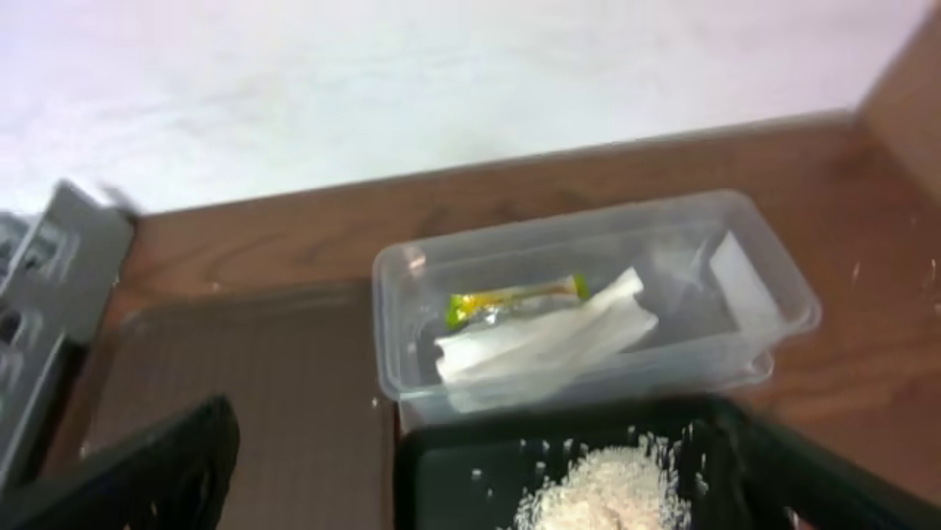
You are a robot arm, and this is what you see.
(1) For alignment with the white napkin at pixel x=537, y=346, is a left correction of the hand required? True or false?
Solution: false
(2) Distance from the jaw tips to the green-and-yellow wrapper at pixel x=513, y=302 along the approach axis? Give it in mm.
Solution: roughly 318 mm
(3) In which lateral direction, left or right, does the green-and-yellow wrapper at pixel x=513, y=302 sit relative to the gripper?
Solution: right
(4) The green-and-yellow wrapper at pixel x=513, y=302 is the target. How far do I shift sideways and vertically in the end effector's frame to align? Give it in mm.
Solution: right 42 mm, then down 147 mm
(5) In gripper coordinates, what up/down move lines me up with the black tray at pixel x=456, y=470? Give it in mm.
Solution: down 244 mm
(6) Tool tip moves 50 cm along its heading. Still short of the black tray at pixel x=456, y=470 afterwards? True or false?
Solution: false
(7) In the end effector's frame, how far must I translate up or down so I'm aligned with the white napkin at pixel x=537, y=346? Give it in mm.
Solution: down 177 mm
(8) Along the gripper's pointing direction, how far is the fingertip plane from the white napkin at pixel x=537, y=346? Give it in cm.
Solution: roughly 29.0 cm
